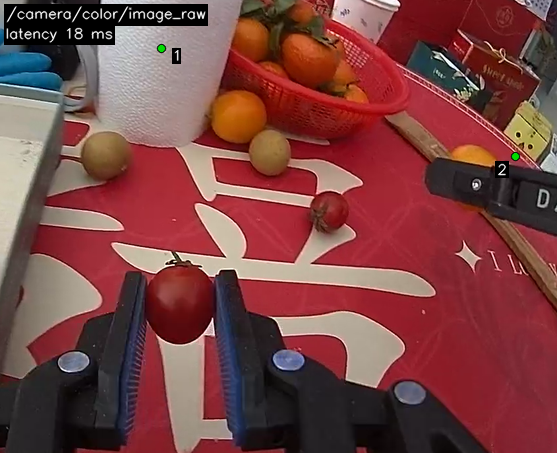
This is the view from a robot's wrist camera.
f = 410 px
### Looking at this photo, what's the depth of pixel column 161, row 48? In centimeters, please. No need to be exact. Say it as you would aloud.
eighteen centimetres

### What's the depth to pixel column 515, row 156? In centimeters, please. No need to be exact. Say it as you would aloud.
forty-five centimetres

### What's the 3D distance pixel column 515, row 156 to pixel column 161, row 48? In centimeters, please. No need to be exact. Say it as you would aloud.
forty-five centimetres

